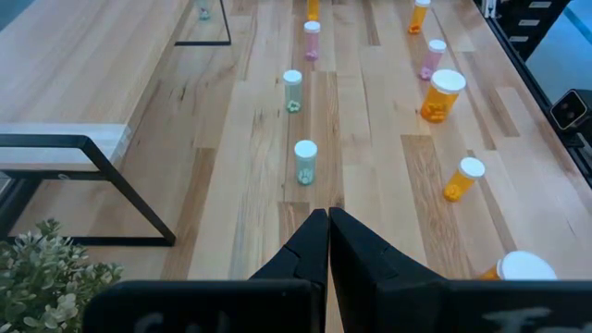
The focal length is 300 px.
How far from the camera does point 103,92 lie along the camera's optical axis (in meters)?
0.279

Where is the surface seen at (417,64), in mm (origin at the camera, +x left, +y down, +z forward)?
(-214, -189, 538)

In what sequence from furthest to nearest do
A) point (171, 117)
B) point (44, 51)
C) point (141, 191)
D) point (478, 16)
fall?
point (478, 16) → point (171, 117) → point (141, 191) → point (44, 51)

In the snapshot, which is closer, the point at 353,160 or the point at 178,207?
the point at 178,207

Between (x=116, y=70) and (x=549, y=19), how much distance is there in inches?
37.00

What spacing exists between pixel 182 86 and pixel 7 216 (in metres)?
0.291

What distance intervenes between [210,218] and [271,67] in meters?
0.302

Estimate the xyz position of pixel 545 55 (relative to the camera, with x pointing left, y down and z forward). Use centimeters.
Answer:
(-163.4, -75.1, 196.6)

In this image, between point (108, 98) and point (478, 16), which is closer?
point (108, 98)

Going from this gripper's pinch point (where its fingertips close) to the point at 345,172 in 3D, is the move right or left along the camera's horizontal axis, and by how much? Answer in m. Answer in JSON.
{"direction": "right", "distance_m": 0.052}

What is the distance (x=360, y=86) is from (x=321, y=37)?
0.157m

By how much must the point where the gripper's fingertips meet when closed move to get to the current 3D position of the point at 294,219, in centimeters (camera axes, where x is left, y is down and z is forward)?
(1.5, 4.2, 25.5)

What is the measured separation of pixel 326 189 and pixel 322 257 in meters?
0.322

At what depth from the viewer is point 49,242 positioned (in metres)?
0.193

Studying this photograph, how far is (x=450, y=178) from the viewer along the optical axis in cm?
39.7

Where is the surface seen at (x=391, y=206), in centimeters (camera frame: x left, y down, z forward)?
(-11.6, 4.7, 37.3)

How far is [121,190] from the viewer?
24.5cm

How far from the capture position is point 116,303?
1.41 inches

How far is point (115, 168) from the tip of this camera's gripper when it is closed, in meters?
0.195

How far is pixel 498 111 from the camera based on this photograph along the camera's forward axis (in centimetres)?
46.9

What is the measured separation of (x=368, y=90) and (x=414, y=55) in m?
0.136

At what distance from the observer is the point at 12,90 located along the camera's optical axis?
281mm

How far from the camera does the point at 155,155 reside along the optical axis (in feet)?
1.380

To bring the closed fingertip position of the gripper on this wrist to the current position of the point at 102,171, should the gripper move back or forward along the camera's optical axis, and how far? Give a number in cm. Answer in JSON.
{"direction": "forward", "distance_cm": 11.2}

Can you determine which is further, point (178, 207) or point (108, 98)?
point (178, 207)

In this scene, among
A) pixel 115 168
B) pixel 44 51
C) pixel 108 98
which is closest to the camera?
pixel 115 168

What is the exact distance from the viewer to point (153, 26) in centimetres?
34.4
